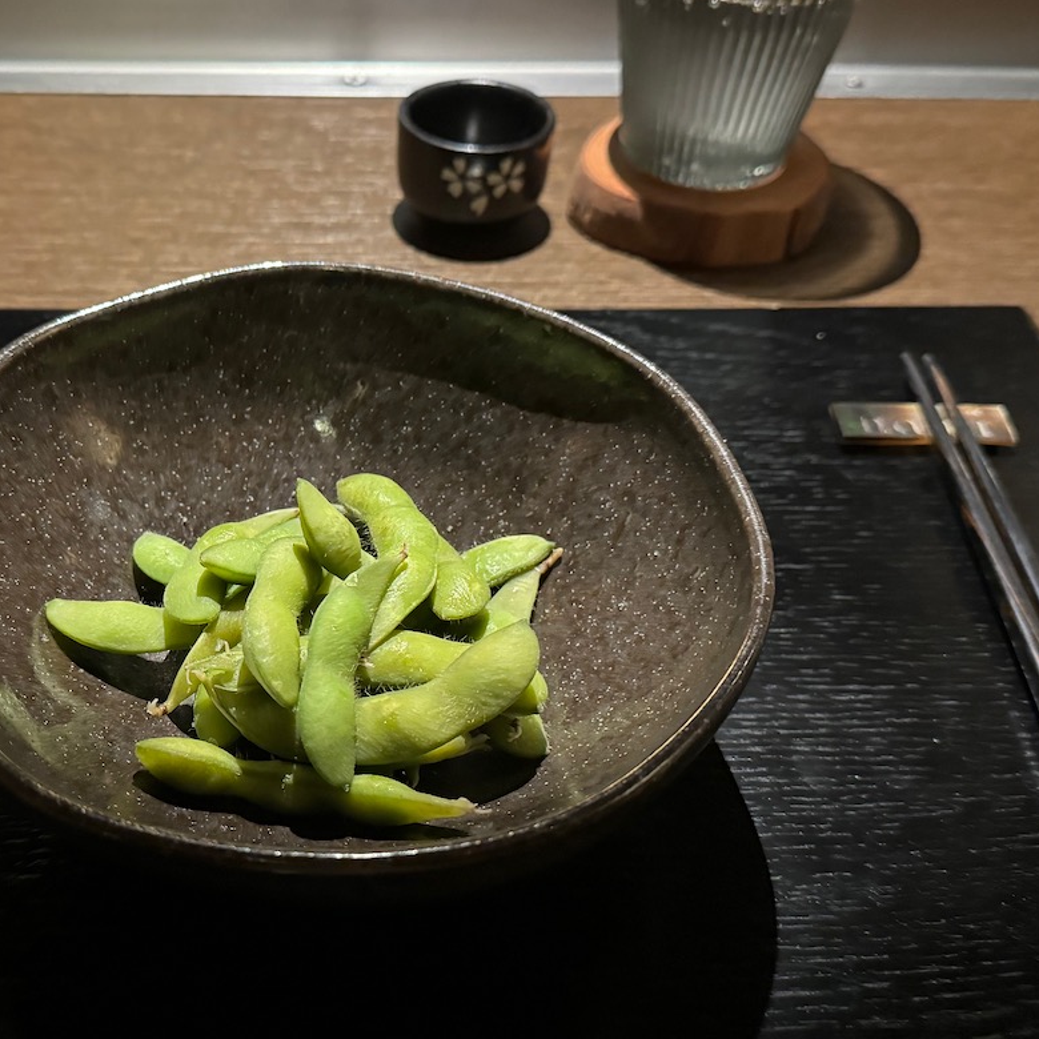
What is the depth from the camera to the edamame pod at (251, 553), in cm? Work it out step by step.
Edge pixels: (204, 566), (303, 534)
Actual size parallel to the image plane ≈ 2.1 cm
Apparent size = √((303 - 204)² + (566 - 534)²) = 104 px
Focal length ≈ 1420 px
Depth = focal length · actual size / apparent size = 1420 · 2.1 / 104 = 28.7 cm
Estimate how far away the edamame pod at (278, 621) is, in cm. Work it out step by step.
Edge pixels: (298, 540), (266, 691)
Actual size parallel to the image plane ≈ 2.8 cm
Apparent size = √((298 - 266)² + (691 - 540)²) = 154 px
Depth = focal length · actual size / apparent size = 1420 · 2.8 / 154 = 25.8 cm
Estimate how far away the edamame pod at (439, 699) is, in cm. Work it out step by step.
Edge pixels: (354, 745), (539, 651)
Actual size parallel to the image plane ≈ 3.7 cm
Apparent size = √((539 - 354)² + (745 - 651)²) = 208 px
Depth = focal length · actual size / apparent size = 1420 · 3.7 / 208 = 25.3 cm
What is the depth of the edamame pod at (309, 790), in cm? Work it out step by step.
Edge pixels: (135, 748), (468, 813)
Actual size parallel to the image plane ≈ 6.0 cm
Apparent size = √((468 - 135)² + (813 - 748)²) = 339 px
Depth = focal length · actual size / apparent size = 1420 · 6.0 / 339 = 25.1 cm
